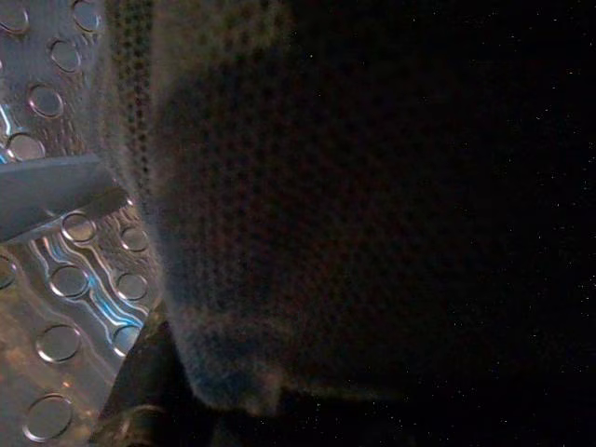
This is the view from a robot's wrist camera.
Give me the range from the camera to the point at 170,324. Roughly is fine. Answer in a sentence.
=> Judging by eye, the point at 170,324 is 6 centimetres from the camera.
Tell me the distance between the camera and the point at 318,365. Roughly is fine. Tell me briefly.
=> The point at 318,365 sits 6 centimetres from the camera.
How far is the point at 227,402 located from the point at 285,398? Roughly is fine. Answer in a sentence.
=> The actual distance between the point at 227,402 and the point at 285,398 is close to 1 centimetre.
